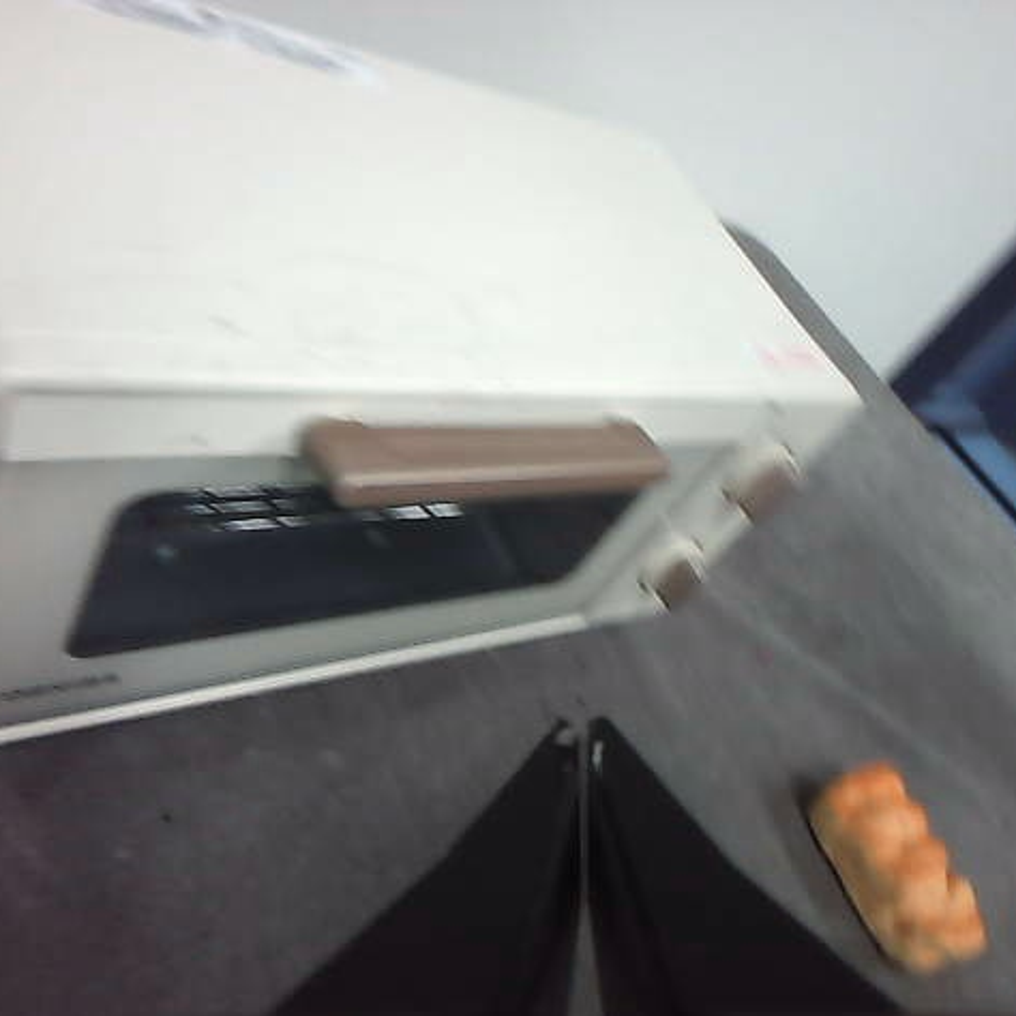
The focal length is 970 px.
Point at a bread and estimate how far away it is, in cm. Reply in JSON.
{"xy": [914, 901], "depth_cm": 49.5}
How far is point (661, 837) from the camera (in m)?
0.089
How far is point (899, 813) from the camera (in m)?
0.526
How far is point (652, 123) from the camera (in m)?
0.958
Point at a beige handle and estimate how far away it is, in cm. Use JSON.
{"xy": [376, 466], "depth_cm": 27.1}
